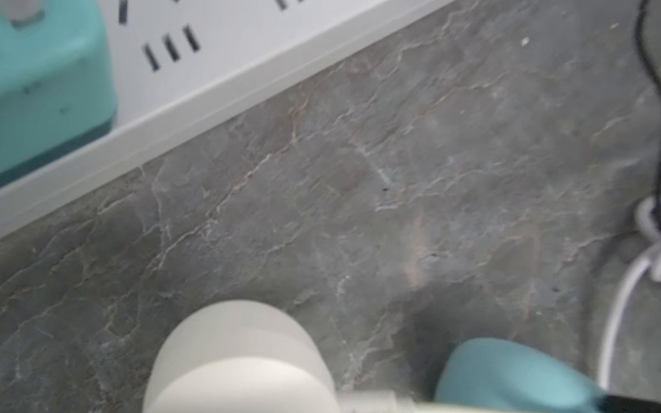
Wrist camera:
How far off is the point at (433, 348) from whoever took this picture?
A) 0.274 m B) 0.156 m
B

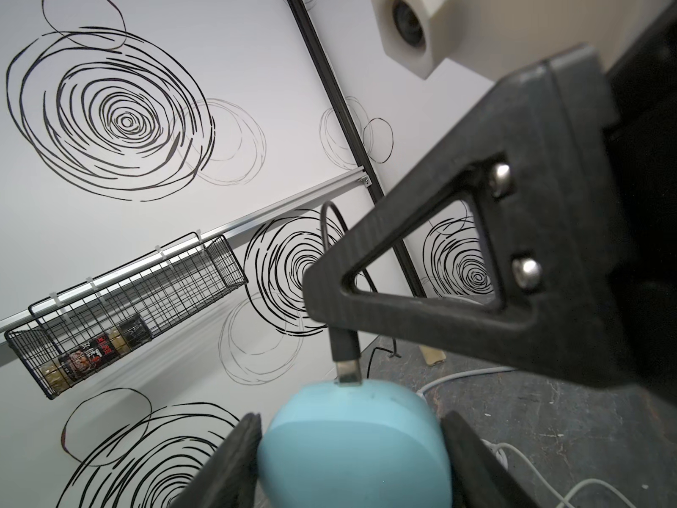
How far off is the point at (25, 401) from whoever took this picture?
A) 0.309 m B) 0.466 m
B

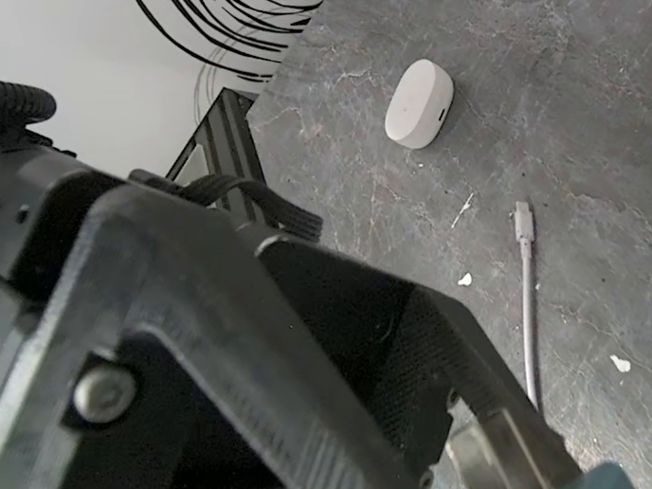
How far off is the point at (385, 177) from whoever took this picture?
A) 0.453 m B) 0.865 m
A

